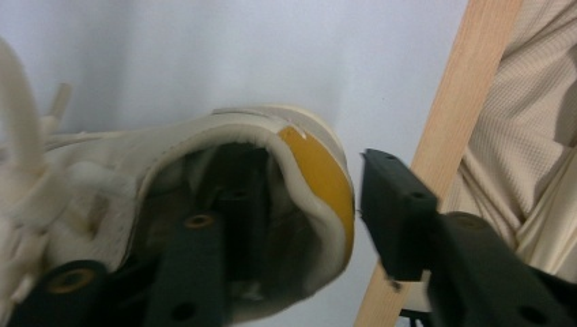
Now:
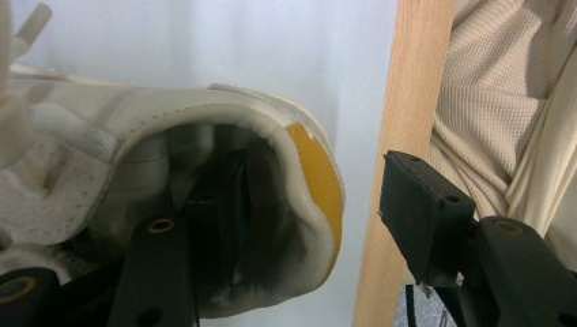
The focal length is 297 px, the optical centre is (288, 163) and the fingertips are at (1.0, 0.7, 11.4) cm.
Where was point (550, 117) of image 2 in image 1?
[572, 165]
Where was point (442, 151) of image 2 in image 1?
[464, 178]
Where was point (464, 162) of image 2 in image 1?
[483, 193]
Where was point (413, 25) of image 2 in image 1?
[471, 33]
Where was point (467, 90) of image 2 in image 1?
[501, 123]
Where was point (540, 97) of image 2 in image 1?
[567, 144]
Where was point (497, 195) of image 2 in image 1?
[509, 232]
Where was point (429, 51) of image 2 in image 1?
[481, 62]
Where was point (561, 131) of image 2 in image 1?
out of view
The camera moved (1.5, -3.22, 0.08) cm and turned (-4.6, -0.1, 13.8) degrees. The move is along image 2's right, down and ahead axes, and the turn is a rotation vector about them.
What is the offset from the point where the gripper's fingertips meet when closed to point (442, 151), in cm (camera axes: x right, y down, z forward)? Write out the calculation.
Match in image 1: (464, 178)
Lens distortion: small
Without the rotation = (464, 178) rotated by (4.6, 0.1, -13.8) degrees = (461, 112)
Disparity in y = 112 - 151 = -39 px
Pixels from centre = 112 - 163 = -51 px
Depth = (focal length * move down - pixels from centre * move ahead) / disparity = (297 * (-3.22) - (-51) * 0.08) / (-39) = (-956.34 - (-4.08)) / (-39) = -952.26 / (-39) = 24.4 cm
Right of the camera = (x - centre x) * depth / focal length = (442 - 288) * 24.4 / 297 = 12.7 cm
Down from the camera = (y - centre y) * depth / focal length = (151 - 163) * 24.4 / 297 = -1.0 cm
From the fingertips = (right, down, depth) - fingertips = (12.7, -1.0, 24.4) - (1.0, 0.7, 11.4) = (11.7, -1.7, 13.0) cm
If I closed now, would that point be between the fingertips? no
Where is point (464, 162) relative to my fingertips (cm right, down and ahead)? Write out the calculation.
Match in image 1: (483, 193)
Lens distortion: small
Without the rotation = (483, 193) rotated by (4.6, 0.1, -13.8) degrees = (483, 122)
Disparity in y = 122 - 162 = -40 px
Pixels from centre = 122 - 163 = -41 px
Depth = (focal length * move down - pixels from centre * move ahead) / disparity = (297 * (-3.22) - (-41) * 0.08) / (-40) = (-956.34 - (-3.28)) / (-40) = -953.06 / (-40) = 23.8 cm
Right of the camera ≈ 14.3 cm
Down from the camera ≈ -0.1 cm
From the fingertips = (right, down, depth) - fingertips = (14.3, -0.1, 23.8) - (1.0, 0.7, 11.4) = (13.3, -0.8, 12.4) cm
If I closed now, would that point be between the fingertips? no
